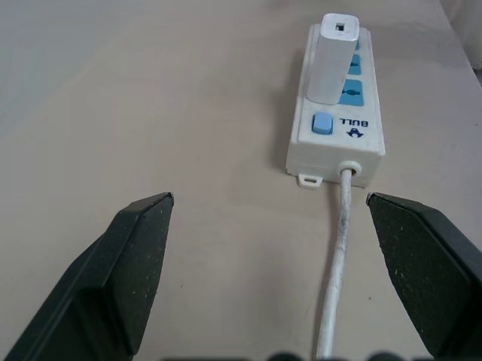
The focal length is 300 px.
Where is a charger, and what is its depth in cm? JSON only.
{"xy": [333, 59], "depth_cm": 16.4}
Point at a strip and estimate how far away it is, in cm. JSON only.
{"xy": [335, 113], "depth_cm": 18.0}
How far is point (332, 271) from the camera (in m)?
0.142
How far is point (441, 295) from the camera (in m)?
0.064
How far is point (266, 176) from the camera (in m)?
0.182
